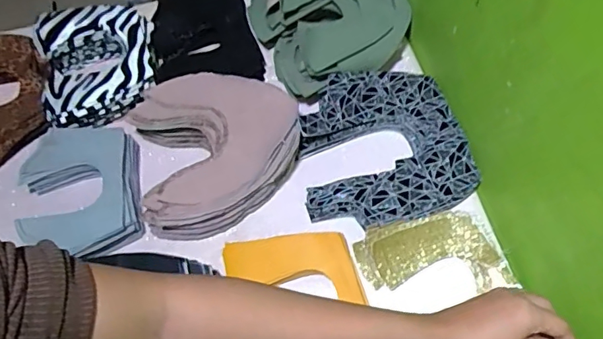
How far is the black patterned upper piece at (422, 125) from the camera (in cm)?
58.1
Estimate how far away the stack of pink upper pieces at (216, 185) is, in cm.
57.6
